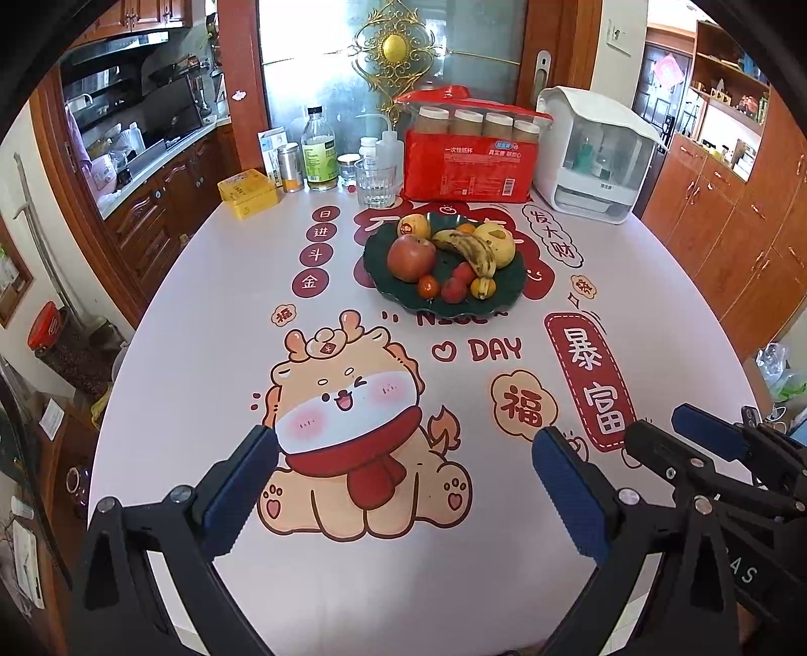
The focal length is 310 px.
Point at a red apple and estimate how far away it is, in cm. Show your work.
Position in the image: (410, 258)
Opposite edges: (388, 253), (433, 265)
Apparent span = √((433 − 388)² + (265 − 253)²) = 47 px
Actual span ≈ 6.2 cm
Depth = focal length × actual span / apparent span = 310 × 6.2 / 47 = 40.9 cm
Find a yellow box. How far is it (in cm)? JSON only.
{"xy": [247, 192], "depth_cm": 53.9}
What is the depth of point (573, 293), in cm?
43.6
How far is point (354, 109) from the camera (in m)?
0.569
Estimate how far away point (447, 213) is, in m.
0.561
